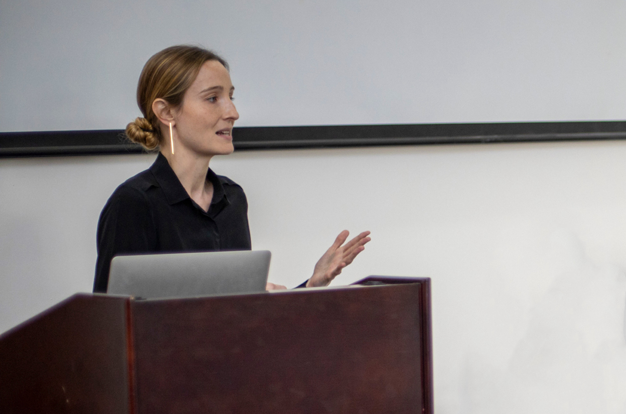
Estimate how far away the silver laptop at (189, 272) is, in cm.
375.6
